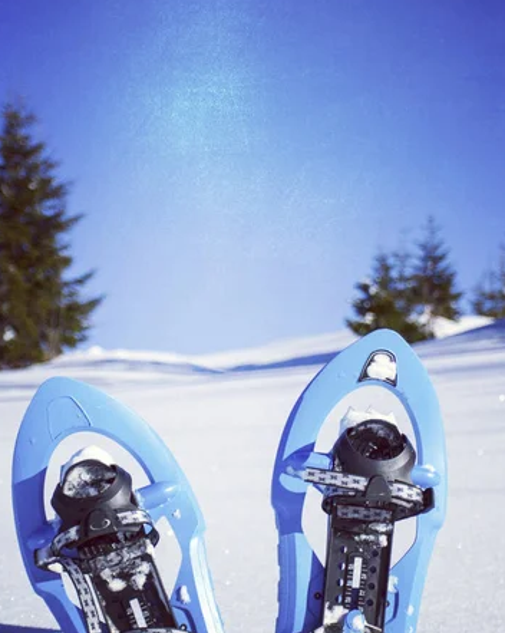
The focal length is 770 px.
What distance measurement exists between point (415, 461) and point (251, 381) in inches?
214

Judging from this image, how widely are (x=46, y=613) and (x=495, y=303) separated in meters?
27.4

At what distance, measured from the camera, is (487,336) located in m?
12.7

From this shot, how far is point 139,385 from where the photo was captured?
8.48 metres

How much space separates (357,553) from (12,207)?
18.3 meters

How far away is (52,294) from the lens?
58.6ft

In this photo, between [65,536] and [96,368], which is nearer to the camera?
[65,536]

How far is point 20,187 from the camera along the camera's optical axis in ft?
61.3

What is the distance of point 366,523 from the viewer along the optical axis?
4.82 ft

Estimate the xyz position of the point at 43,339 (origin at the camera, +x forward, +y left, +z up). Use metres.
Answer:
(17.59, 4.81, -0.53)

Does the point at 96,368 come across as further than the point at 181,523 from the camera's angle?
Yes

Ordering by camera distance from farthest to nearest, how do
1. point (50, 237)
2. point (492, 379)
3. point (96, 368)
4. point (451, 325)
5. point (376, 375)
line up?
1. point (451, 325)
2. point (50, 237)
3. point (96, 368)
4. point (492, 379)
5. point (376, 375)

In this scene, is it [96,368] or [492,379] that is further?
[96,368]

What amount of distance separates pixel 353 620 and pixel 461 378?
16.1 ft

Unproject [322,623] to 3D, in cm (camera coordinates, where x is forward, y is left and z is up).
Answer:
(150, -14, -60)

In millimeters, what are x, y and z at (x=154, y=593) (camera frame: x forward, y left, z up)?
(1440, 187, -526)

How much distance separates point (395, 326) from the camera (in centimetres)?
2068

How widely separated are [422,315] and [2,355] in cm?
1149

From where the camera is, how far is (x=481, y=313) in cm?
2848

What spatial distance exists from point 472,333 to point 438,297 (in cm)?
1057

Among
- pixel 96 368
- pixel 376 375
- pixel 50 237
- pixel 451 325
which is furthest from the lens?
pixel 451 325

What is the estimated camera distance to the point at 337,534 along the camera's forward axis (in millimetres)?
1491

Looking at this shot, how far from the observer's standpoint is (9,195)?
18437 mm
